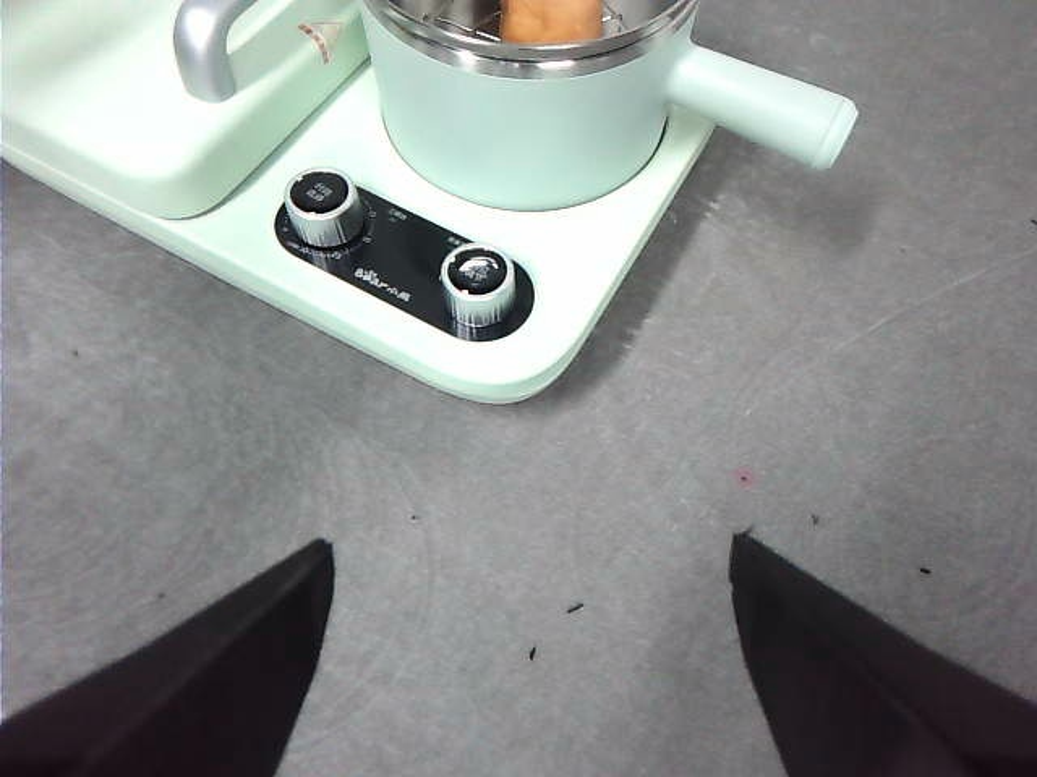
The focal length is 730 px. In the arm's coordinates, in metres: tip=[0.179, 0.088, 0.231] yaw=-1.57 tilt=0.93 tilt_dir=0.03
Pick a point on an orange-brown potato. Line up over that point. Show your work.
Orange-brown potato: pixel (574, 25)
Spot straight below the gripper: (540, 729)
Error right in the picture ≈ 0.014 m
Error up in the picture ≈ 0.266 m
Picture right, in the arm's axes = (cos(yaw), sin(yaw)) = (cos(-1.57), sin(-1.57)) = (0.001, -1.000)
Picture up, in the arm's axes = (-sin(yaw), cos(yaw)) = (1.000, 0.001)
Move = error right × picture right + error up × picture up = 0.014 × (0.001, -1.000) + 0.266 × (1.000, 0.001) = (0.266, -0.014) m
New position = tip + move = (0.179, 0.088) + (0.266, -0.014) = (0.445, 0.074) m
Distance to move = √(0.266² + (-0.014)²) = 0.266 m
Lined up before the move (within 0.02 m)? 0.266 ≥ 0.02, so no
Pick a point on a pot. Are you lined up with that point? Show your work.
Pot: pixel (520, 128)
Spot straight below the gripper: (540, 729)
Error right in the picture ≈ -0.010 m
Error up in the picture ≈ 0.223 m
Picture right, in the arm's axes = (cos(yaw), sin(yaw)) = (cos(-1.57), sin(-1.57)) = (0.001, -1.000)
Picture up, in the arm's axes = (-sin(yaw), cos(yaw)) = (1.000, 0.001)
Move = error right × picture right + error up × picture up = -0.010 × (0.001, -1.000) + 0.223 × (1.000, 0.001) = (0.223, 0.010) m
New position = tip + move = (0.179, 0.088) + (0.223, 0.010) = (0.402, 0.098) m
Distance to move = √(0.223² + 0.010²) = 0.223 m
Lined up (within 0.02 m)? 0.223 ≥ 0.02, so no
